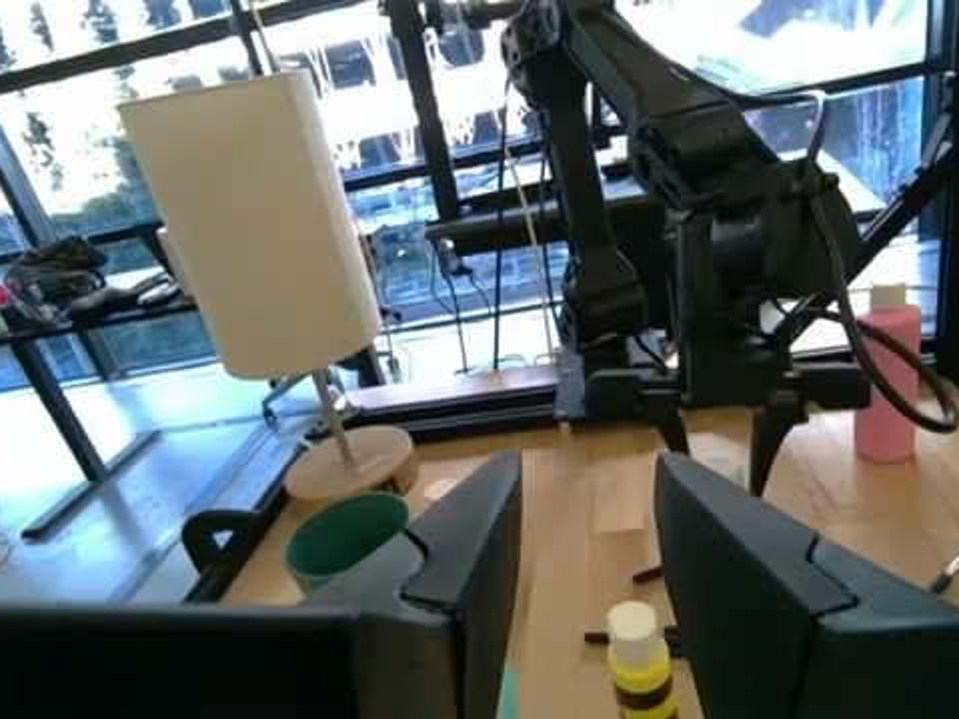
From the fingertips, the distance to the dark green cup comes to 38.6 cm.
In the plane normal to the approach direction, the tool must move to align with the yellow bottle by 4.7 cm to the right and 19.7 cm down.
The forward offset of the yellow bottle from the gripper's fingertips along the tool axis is 17.1 cm.
